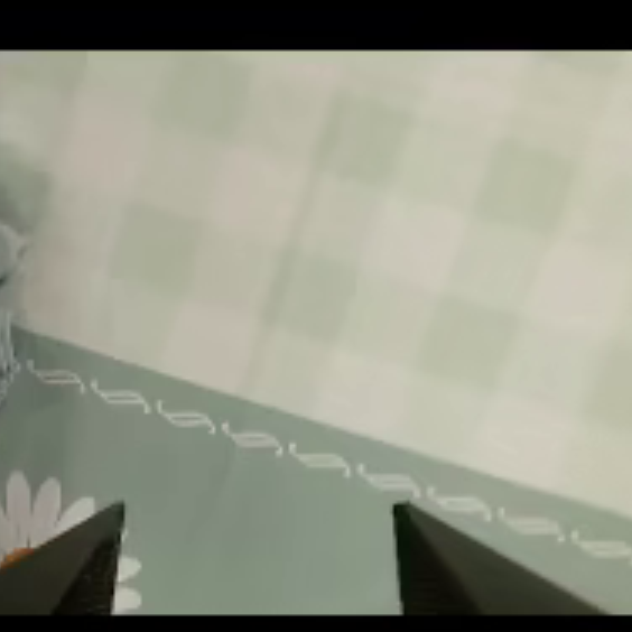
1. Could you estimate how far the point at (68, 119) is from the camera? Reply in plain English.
The estimated depth of the point at (68, 119) from the camera is 37.7cm.
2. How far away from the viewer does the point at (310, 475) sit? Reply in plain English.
In this image, the depth of the point at (310, 475) is roughly 37.6cm.
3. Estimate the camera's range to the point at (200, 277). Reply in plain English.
The point at (200, 277) appears at a camera distance of 37.7cm.
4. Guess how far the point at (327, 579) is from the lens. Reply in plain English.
Seen from the camera, the point at (327, 579) lies at a depth of 37.6cm.
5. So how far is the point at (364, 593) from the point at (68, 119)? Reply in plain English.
The direct distance between the point at (364, 593) and the point at (68, 119) works out to 27.5cm.
